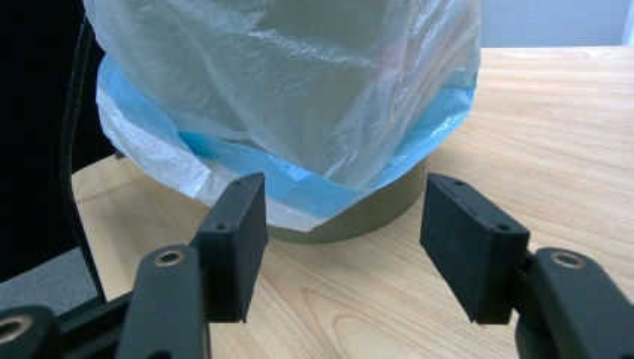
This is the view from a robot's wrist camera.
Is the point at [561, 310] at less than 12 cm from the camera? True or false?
True.
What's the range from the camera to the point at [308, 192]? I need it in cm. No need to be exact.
16
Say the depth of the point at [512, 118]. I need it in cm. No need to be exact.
32
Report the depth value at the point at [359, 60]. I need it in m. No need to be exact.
0.14
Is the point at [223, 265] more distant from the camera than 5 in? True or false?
False.
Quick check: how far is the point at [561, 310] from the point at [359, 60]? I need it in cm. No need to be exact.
11
